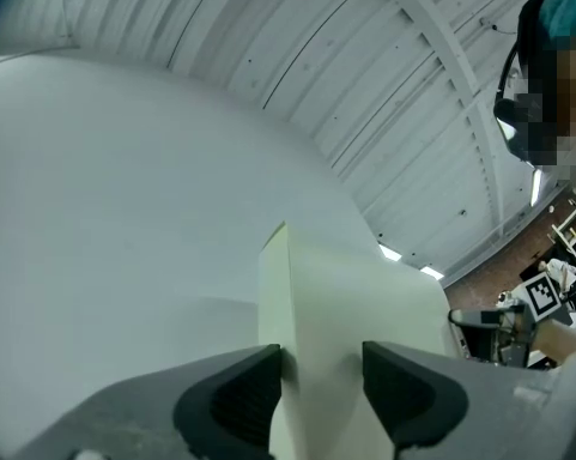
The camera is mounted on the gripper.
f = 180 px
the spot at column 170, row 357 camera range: 0.117 meters
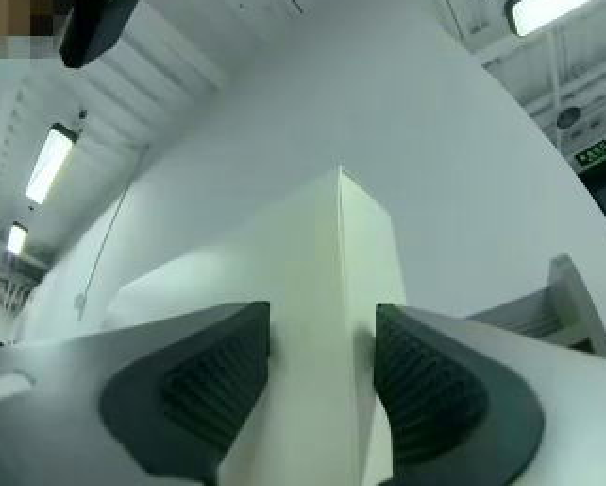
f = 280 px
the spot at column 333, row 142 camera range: 0.599 meters
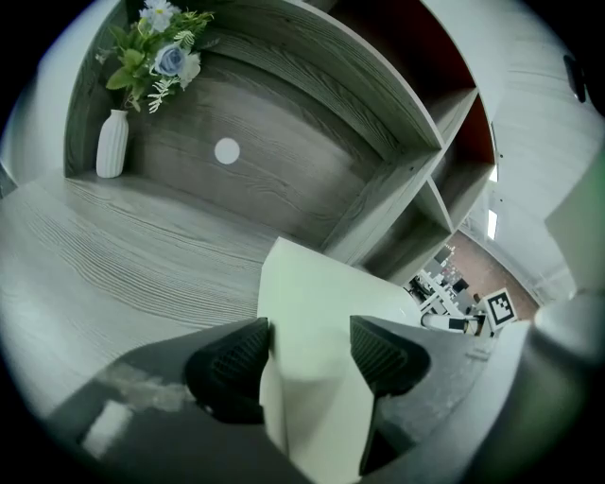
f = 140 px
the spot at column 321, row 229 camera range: 0.368 meters
